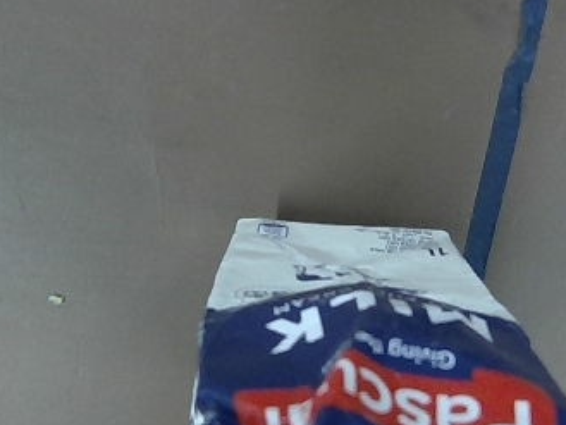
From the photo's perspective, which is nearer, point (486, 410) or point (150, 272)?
point (486, 410)

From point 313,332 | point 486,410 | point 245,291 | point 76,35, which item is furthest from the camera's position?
point 76,35

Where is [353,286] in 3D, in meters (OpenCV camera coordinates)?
(0.016, 0.016, 0.177)

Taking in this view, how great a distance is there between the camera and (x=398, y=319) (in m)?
0.144

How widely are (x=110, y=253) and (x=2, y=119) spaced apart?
0.061 metres

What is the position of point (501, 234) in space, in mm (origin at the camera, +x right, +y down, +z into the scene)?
(82, 8, 301)

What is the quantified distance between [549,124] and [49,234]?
18.9 centimetres

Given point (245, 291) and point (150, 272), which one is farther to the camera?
point (150, 272)

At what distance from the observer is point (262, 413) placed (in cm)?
12.4

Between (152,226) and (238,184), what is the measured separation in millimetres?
36

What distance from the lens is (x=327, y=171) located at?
29.7 cm

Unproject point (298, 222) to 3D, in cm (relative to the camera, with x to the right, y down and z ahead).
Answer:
(0.5, 0.4, 26.9)

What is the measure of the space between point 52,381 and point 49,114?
10.1 centimetres

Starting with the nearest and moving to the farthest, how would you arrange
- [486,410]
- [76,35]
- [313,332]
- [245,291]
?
[486,410], [313,332], [245,291], [76,35]

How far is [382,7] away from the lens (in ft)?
0.950

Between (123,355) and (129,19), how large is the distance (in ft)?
0.404

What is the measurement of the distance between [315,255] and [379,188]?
0.082 m

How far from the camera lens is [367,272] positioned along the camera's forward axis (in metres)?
0.210

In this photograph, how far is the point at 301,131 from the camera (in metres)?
0.295

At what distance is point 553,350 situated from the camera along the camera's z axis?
30.7 centimetres

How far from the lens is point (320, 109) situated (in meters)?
0.294

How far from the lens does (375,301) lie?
154 millimetres

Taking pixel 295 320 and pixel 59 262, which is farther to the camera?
pixel 59 262
